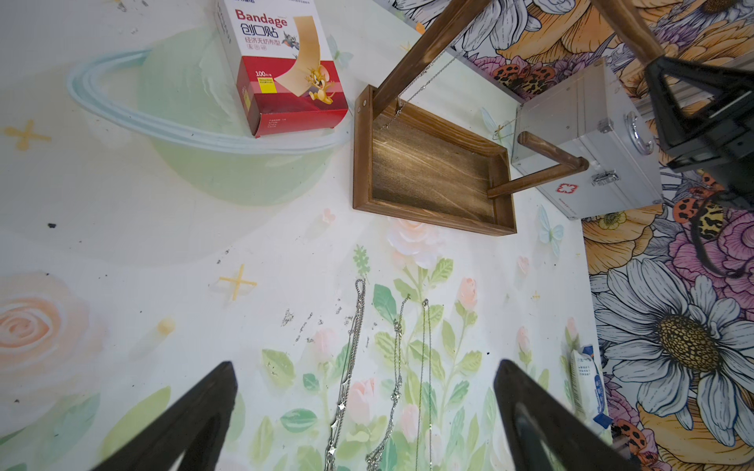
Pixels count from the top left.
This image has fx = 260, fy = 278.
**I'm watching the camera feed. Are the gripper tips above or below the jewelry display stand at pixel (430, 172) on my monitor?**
below

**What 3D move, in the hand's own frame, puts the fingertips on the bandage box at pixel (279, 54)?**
left: 9.3 cm; up: 11.4 cm; forward: 26.0 cm

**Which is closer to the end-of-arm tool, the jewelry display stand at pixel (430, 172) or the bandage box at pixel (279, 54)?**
bandage box

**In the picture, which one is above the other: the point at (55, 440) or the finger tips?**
the finger tips

